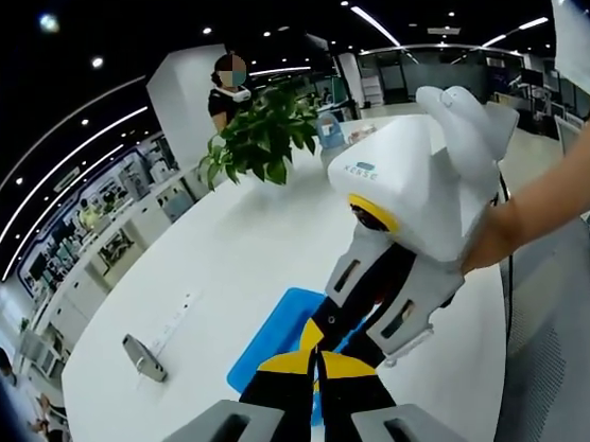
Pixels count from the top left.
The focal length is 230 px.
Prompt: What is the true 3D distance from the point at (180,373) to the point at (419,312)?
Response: roughly 41 cm

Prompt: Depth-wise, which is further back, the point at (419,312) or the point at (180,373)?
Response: The point at (180,373) is further away.

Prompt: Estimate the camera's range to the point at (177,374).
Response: About 29 cm from the camera.

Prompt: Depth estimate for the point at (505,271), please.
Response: Roughly 23 cm from the viewpoint.

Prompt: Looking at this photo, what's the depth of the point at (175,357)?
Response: Roughly 33 cm.

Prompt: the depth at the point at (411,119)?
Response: It's roughly 8 cm from the lens.

